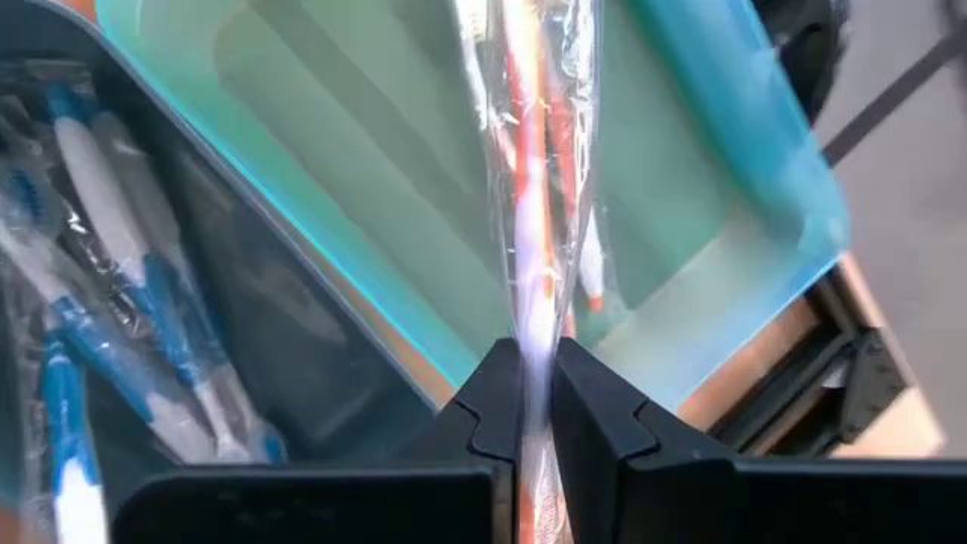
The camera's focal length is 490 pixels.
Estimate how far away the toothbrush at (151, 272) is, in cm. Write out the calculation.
Physical size ≈ 1.4 cm
Edges: (129, 284), (164, 266)
Size in pixels = sqrt((164 - 129)^2 + (284 - 266)^2) = 39 px
Distance = focal length * physical size / size in pixels = 490 * 1.4 / 39 = 17.6 cm
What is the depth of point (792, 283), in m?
0.231
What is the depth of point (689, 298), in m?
0.262
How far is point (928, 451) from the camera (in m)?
0.384
